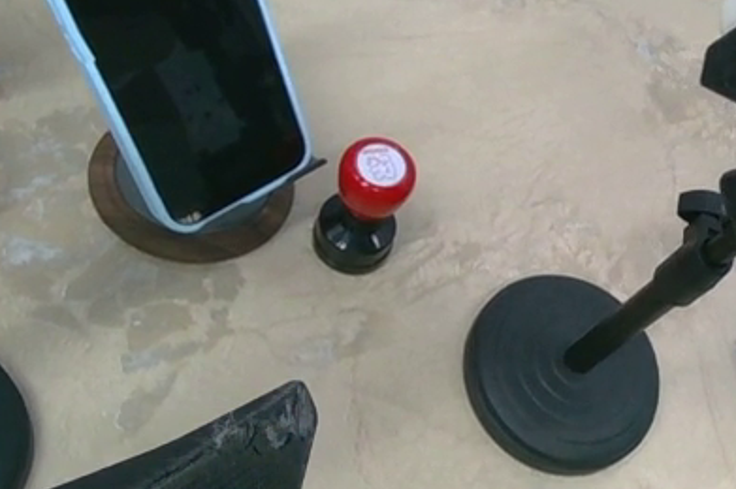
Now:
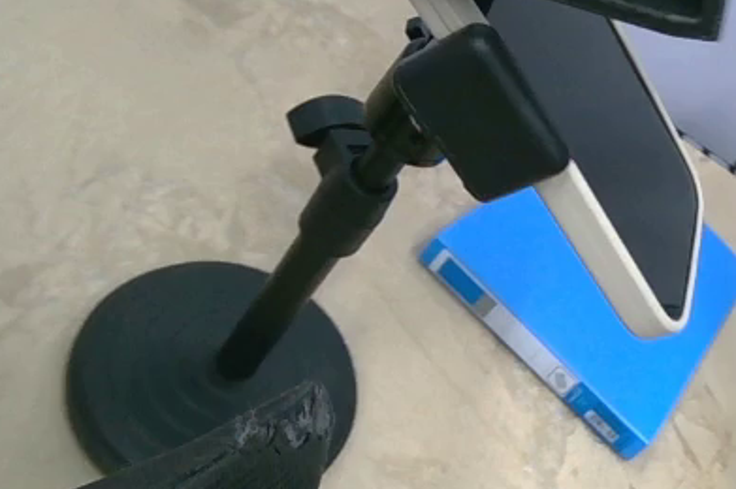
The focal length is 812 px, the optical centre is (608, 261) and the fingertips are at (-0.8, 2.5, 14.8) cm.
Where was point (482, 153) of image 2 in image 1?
out of view
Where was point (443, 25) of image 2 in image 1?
out of view
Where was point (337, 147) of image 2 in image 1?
[701, 227]
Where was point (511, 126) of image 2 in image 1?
out of view
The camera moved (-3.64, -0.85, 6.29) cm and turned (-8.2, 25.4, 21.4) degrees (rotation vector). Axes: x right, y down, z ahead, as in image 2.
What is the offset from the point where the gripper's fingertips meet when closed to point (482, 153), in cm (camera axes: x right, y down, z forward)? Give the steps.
Same point in image 1: out of view, so can't triangulate
Depth ≈ 17.1 cm
Right of the camera = (x - centre x) * depth / focal length = (482 - 608) * 17.1 / 812 = -2.7 cm
Down from the camera = (y - centre y) * depth / focal length = (153 - 261) * 17.1 / 812 = -2.3 cm
From the fingertips = (right, down, depth) - fingertips = (-2.7, -2.3, 17.1) - (-0.8, 2.5, 14.8) = (-1.9, -4.8, 2.3) cm
Would the fingertips close on that exact spot? no
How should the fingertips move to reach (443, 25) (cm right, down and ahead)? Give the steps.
Same point in image 1: out of view, so can't triangulate
Depth ≈ 16.2 cm
Right of the camera = (x - centre x) * depth / focal length = (443 - 608) * 16.2 / 812 = -3.3 cm
Down from the camera = (y - centre y) * depth / focal length = (25 - 261) * 16.2 / 812 = -4.7 cm
From the fingertips = (right, down, depth) - fingertips = (-3.3, -4.7, 16.2) - (-0.8, 2.5, 14.8) = (-2.5, -7.2, 1.4) cm
Would the fingertips close on that exact spot? no
